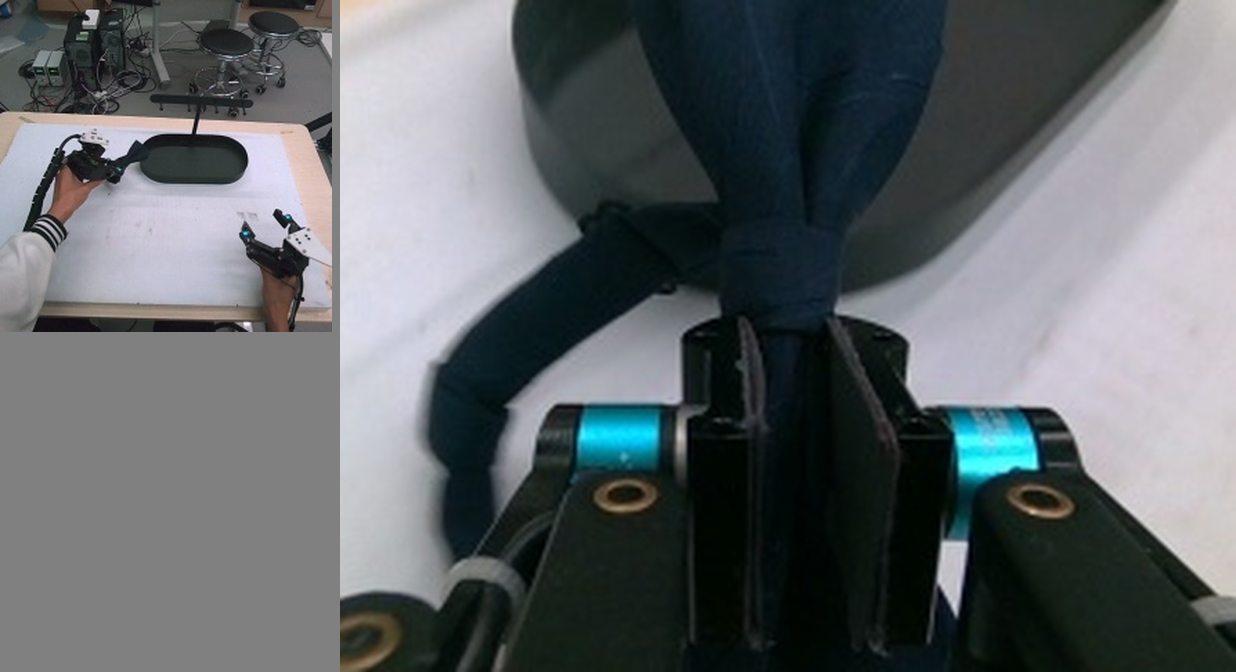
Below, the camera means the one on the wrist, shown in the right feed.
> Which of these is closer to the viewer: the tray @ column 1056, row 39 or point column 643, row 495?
Closer: point column 643, row 495
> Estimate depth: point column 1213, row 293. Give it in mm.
Point column 1213, row 293 sits about 234 mm away.
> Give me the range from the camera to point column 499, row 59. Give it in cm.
24.0 cm, roughly.
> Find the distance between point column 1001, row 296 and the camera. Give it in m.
Looks like 0.220 m.
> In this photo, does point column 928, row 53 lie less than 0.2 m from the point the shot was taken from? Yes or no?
Yes
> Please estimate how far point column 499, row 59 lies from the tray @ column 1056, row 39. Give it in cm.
Approximately 20.1 cm.
